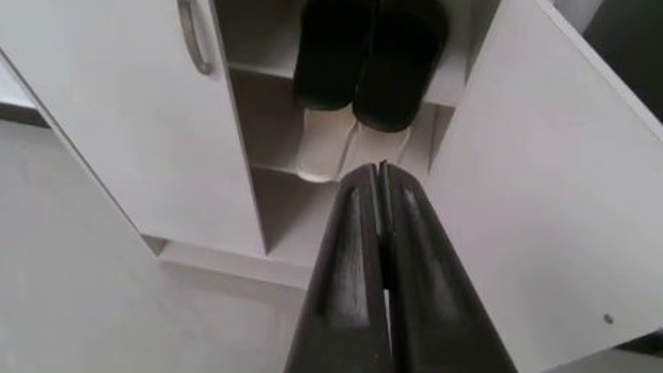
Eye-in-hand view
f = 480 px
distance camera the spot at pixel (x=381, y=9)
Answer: approximately 64.2 centimetres
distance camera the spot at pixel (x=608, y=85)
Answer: approximately 34.0 centimetres
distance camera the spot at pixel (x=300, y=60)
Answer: approximately 60.8 centimetres
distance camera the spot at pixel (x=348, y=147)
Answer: approximately 82.9 centimetres
